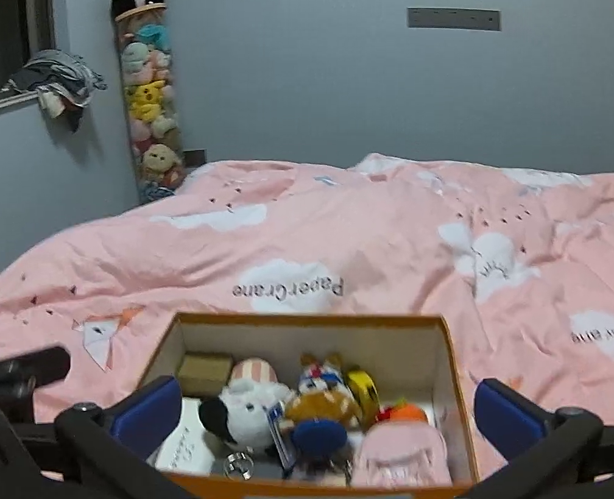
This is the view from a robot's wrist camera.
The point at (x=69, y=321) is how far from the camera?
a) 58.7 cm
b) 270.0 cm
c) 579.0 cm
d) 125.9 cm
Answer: a
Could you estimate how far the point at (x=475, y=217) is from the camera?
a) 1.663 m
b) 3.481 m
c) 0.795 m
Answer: c
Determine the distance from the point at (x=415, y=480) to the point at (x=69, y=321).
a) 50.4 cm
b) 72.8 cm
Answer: a
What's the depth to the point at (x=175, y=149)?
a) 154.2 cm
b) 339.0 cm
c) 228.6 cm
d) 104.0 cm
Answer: c
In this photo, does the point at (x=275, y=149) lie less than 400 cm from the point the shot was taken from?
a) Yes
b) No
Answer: a
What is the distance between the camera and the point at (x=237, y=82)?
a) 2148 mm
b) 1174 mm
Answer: a
